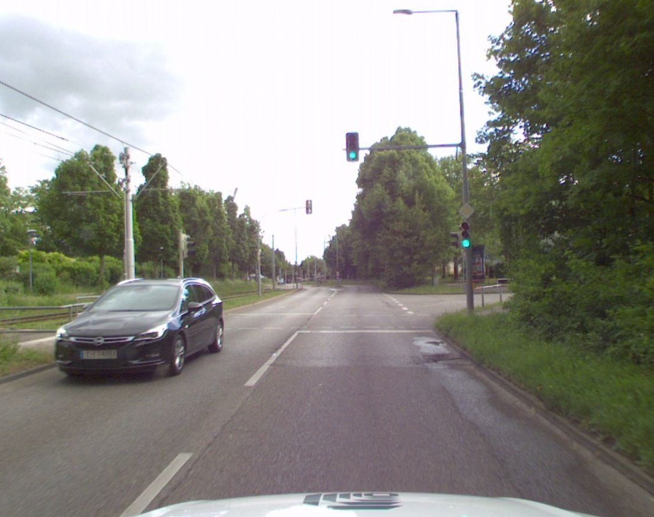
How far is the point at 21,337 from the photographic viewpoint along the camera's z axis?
400 inches

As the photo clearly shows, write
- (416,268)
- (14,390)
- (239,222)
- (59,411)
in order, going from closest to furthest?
(59,411) < (14,390) < (416,268) < (239,222)

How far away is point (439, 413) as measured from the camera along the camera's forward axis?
6323 millimetres

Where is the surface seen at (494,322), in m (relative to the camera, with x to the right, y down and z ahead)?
(3.67, 1.38, 12.59)

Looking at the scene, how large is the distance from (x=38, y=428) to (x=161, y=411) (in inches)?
47.9

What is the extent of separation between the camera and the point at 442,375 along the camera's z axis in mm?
8725

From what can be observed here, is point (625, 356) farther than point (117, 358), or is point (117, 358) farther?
point (117, 358)

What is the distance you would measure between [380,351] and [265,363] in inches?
95.2

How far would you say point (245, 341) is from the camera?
13469mm

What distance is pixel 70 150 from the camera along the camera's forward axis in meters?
35.4

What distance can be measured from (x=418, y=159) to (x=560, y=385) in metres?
52.6

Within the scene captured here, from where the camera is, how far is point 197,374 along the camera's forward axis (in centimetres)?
908

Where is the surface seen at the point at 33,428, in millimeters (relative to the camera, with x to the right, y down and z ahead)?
(-2913, 1681, 5880)

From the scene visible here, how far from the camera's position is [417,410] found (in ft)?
21.2

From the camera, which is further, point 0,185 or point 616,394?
point 0,185

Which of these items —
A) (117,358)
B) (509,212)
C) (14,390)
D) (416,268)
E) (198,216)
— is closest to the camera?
(14,390)

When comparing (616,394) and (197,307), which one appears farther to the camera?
(197,307)

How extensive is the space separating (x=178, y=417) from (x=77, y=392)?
2.23 m

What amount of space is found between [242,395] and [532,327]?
606 centimetres

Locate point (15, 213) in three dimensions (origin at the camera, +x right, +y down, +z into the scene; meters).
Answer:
(-40.14, -5.65, 77.03)

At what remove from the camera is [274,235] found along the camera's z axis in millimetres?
77519

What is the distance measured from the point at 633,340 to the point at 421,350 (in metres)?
4.82

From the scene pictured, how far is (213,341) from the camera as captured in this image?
40.3 feet
